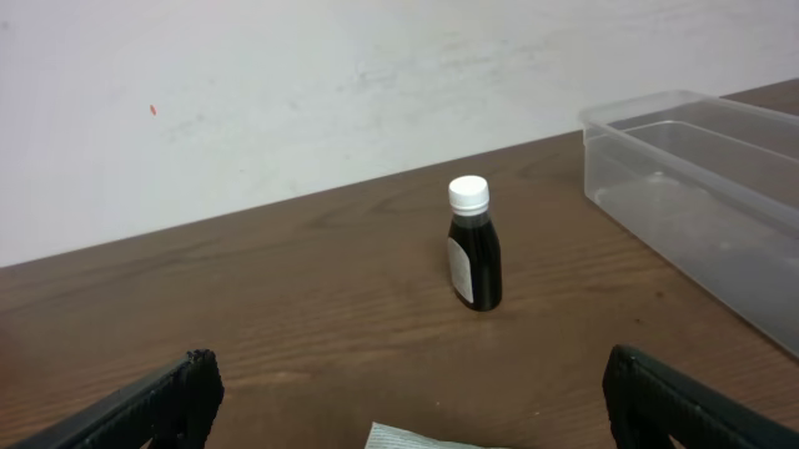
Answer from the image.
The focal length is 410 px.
Find: distance between gripper tips and the container near 712,198. Use metres.
Answer:
0.299 m
Along the approach direction, how far is the bottle past the fingertips (metres)?
Answer:
0.205 m
hmm, the bottle... left of my hand or right?
Answer:
right
